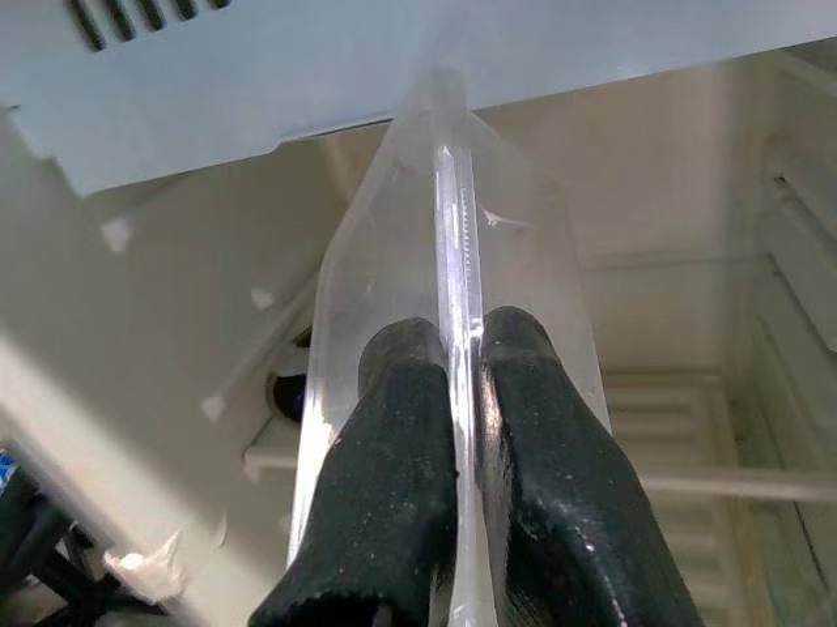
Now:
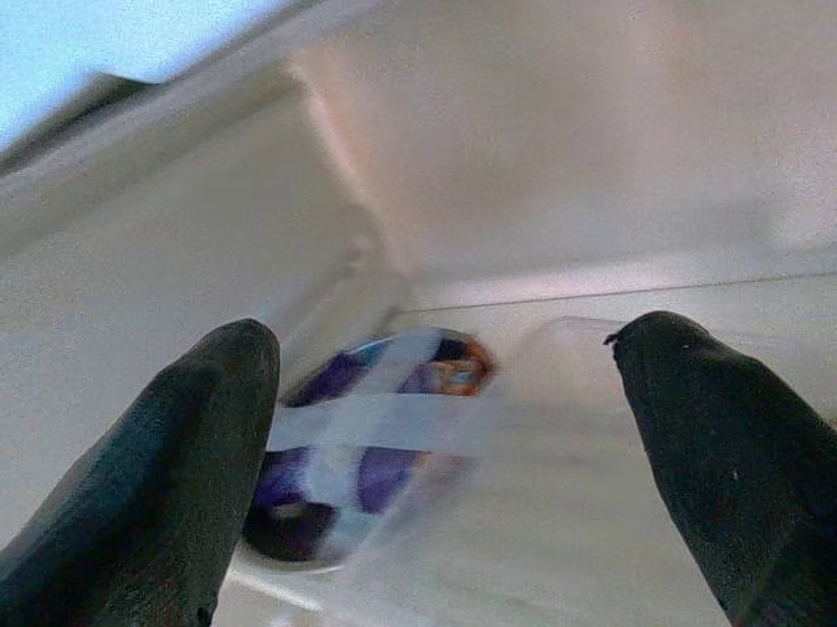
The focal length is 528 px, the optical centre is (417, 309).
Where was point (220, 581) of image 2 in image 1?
on the gripper
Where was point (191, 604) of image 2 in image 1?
on the gripper
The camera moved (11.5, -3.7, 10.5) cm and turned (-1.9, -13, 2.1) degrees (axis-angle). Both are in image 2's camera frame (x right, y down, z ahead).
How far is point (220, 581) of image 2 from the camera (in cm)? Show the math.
In image 1: it moves with the camera, so can't triangulate
Depth: about 7.6 cm
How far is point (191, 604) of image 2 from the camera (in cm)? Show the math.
In image 1: it moves with the camera, so can't triangulate
Depth: about 6.7 cm
